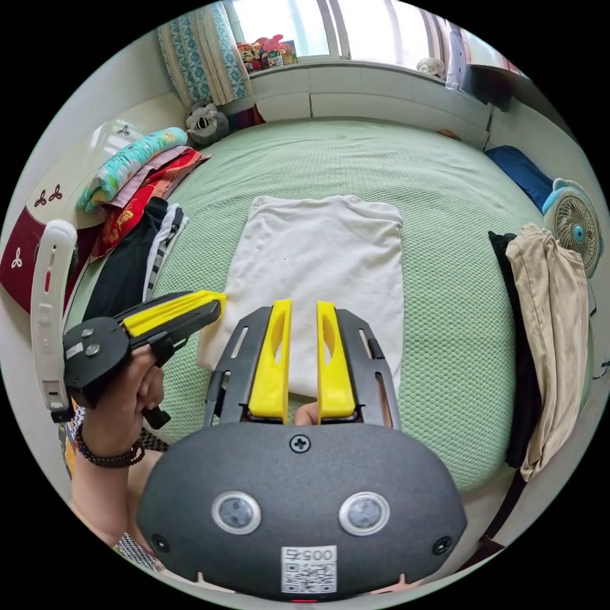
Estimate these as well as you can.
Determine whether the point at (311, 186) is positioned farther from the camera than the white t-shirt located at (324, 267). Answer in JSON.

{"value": true}

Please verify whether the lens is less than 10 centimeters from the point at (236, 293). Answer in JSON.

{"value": false}

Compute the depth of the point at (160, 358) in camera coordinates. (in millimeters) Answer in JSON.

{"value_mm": 126}

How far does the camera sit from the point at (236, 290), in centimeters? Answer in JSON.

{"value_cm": 24}

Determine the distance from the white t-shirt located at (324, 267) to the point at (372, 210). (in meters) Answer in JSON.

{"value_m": 0.13}

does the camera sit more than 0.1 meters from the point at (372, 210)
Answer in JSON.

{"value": true}

